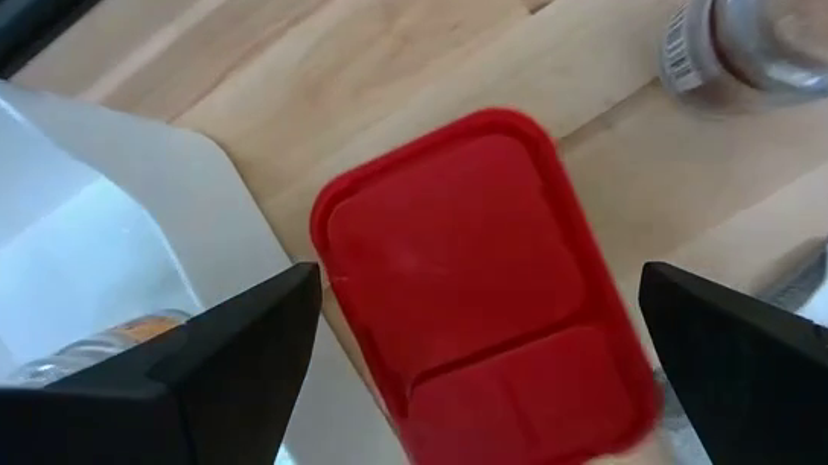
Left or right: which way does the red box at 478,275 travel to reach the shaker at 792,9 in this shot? right
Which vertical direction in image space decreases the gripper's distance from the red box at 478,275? up
